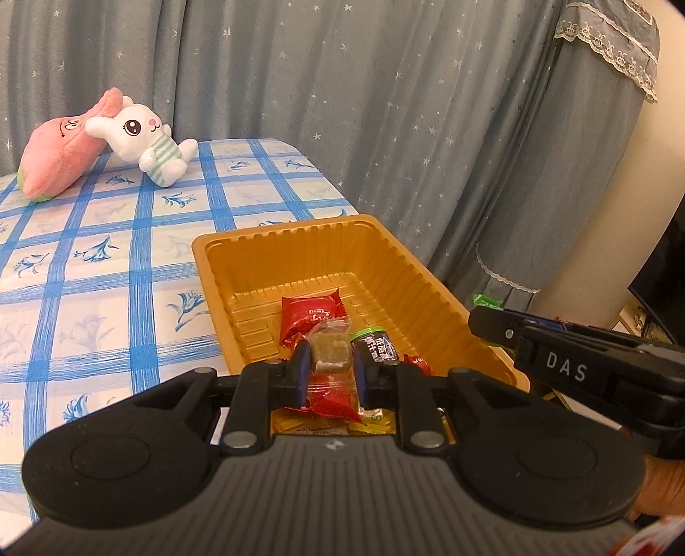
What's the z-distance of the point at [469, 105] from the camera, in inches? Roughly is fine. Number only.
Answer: 35
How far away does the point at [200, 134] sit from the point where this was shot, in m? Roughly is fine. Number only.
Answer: 0.65
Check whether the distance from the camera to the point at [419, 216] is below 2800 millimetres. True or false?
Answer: true
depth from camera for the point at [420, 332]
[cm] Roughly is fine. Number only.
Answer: 31
